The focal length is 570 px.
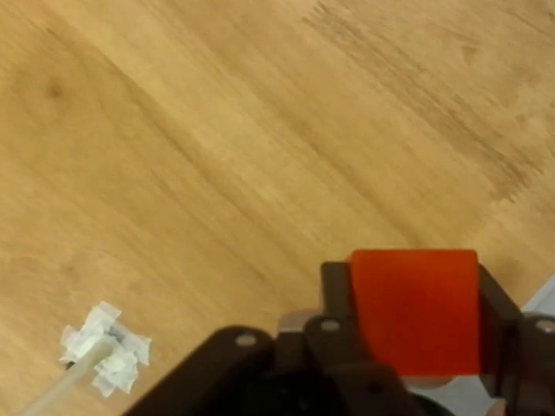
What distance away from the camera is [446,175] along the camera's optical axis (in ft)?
0.91

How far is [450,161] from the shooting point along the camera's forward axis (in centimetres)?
27.6

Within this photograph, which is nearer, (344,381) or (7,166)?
(344,381)

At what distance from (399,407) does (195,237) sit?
0.22 m

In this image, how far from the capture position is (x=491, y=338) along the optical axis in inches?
5.32

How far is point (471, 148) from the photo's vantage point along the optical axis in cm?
27.4

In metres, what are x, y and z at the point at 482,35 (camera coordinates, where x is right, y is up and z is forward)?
(0.096, 0.081, 0.268)

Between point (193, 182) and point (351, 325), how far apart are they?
186 mm

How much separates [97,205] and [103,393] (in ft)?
0.35

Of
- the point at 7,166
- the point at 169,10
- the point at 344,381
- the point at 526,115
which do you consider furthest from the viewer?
the point at 7,166

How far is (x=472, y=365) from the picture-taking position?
14.3 centimetres

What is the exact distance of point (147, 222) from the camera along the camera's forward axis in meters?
0.30

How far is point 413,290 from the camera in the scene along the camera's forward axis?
0.14 m

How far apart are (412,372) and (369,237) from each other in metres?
0.15

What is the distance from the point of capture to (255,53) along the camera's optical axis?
28.6 cm

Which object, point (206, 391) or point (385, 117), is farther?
point (385, 117)

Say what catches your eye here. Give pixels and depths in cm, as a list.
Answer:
- small red cube-shaped block [415, 313]: 14.4 cm

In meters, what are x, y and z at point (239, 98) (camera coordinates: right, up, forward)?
(-0.019, 0.055, 0.290)
